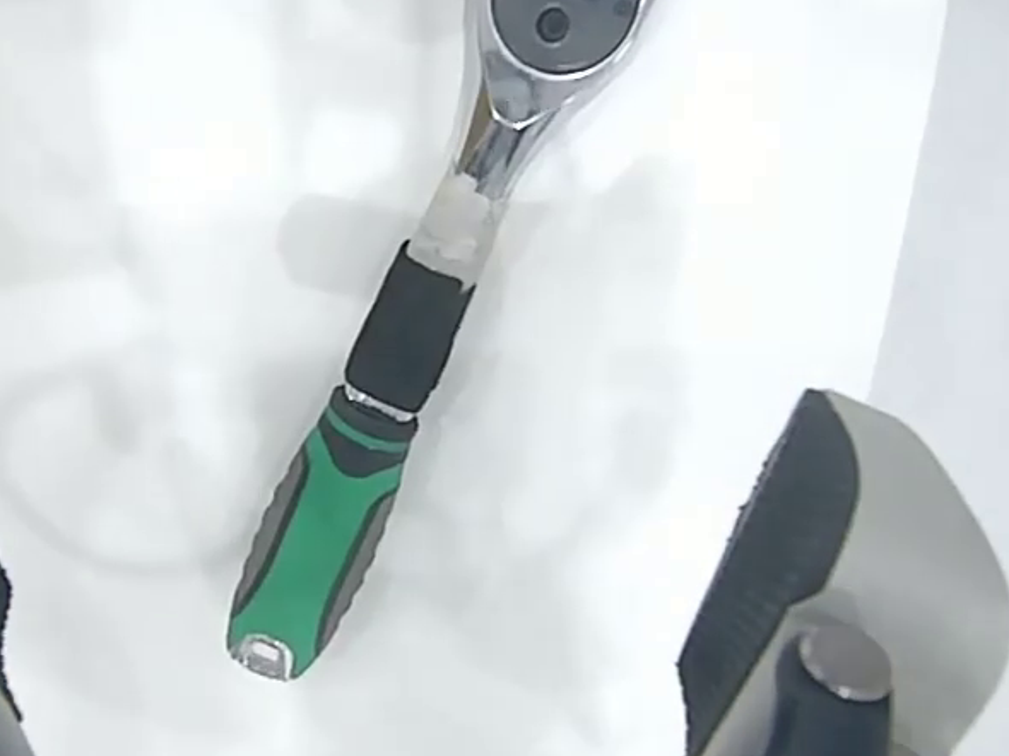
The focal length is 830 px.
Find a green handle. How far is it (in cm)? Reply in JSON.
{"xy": [322, 527], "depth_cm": 19.7}
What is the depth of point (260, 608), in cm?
21.0
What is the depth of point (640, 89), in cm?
17.2
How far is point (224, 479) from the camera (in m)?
0.228
